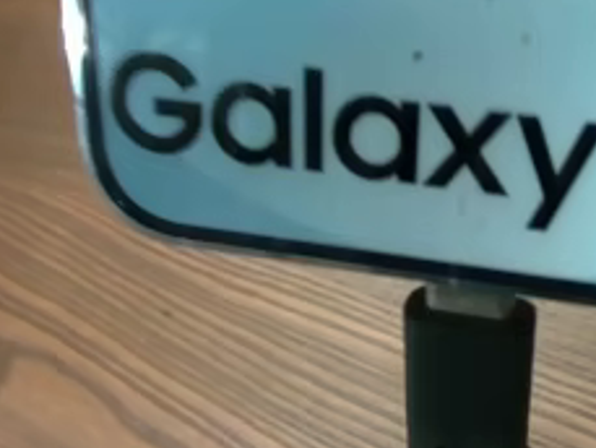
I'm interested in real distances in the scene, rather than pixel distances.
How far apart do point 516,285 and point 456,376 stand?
1.9cm

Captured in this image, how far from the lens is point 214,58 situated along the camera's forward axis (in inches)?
2.67

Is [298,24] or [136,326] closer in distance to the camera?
[298,24]

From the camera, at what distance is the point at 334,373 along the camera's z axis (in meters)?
0.452

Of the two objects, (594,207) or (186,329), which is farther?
(186,329)

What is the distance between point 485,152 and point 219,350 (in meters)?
0.456

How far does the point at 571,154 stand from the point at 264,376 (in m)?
0.434

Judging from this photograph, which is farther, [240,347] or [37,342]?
[37,342]

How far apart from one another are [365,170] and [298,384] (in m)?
0.411

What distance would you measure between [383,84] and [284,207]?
0.013 metres

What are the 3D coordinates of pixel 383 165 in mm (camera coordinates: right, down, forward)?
(7, -4, 65)

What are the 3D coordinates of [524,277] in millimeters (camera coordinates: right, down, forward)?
(18, 4, 64)

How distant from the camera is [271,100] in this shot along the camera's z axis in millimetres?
67

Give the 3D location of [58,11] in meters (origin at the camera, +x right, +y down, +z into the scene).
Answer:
(-0.176, -0.161, 0.687)

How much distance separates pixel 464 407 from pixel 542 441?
313mm

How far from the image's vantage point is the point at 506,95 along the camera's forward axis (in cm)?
6.0

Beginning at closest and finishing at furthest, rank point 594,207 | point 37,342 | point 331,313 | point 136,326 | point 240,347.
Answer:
point 594,207
point 331,313
point 240,347
point 136,326
point 37,342

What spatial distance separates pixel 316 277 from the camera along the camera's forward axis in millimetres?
474

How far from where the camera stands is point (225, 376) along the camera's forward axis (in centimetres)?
50.0

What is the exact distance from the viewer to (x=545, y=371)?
37.6 centimetres

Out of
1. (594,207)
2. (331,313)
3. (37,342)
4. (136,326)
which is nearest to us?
(594,207)

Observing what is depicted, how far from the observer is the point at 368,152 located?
6.5 centimetres

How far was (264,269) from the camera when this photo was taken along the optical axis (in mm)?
499
